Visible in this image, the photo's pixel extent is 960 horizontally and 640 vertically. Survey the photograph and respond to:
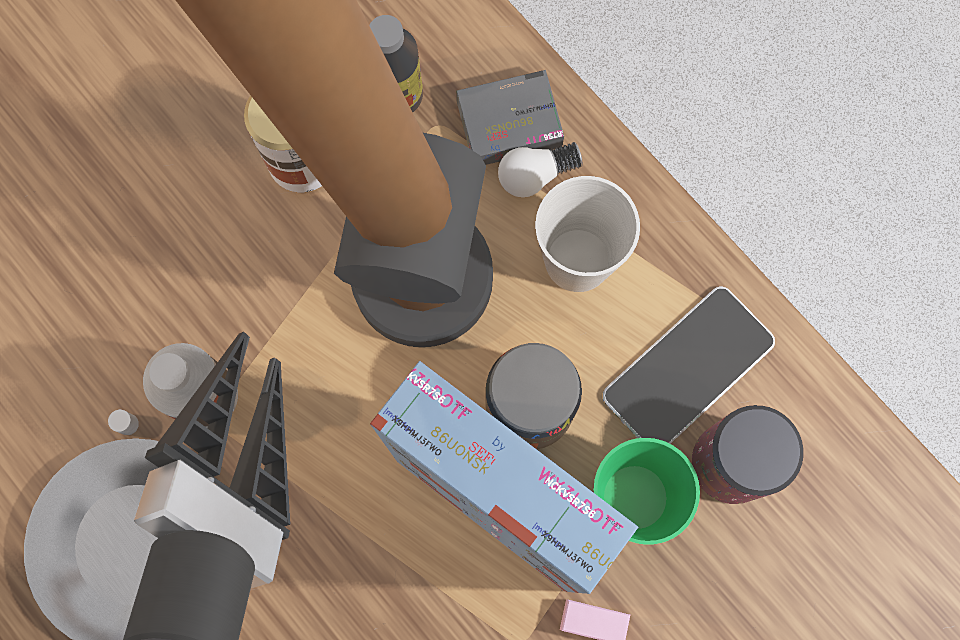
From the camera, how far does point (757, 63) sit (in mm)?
1868

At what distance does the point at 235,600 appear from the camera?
630 mm

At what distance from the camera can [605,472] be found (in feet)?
3.376

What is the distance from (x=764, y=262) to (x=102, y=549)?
1098 millimetres

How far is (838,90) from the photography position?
73.12 inches

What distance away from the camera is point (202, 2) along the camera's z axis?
530mm

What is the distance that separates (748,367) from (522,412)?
0.786 feet

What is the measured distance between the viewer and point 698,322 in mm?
1100

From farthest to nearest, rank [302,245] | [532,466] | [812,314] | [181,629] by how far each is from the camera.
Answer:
[812,314], [302,245], [532,466], [181,629]

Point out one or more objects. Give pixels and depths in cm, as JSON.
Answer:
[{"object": "cup", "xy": [586, 231], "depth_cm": 112.3}]

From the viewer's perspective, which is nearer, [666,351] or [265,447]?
[265,447]

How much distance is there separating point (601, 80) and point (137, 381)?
39.74 inches

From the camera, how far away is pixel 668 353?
109.4cm

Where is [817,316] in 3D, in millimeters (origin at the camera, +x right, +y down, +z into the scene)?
(501, -5, 1780)

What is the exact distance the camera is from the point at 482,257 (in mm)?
1086

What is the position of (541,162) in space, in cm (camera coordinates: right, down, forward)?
(5.6, -14.4, 110.0)

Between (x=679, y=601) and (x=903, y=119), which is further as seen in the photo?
(x=903, y=119)

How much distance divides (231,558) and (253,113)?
49.6 centimetres
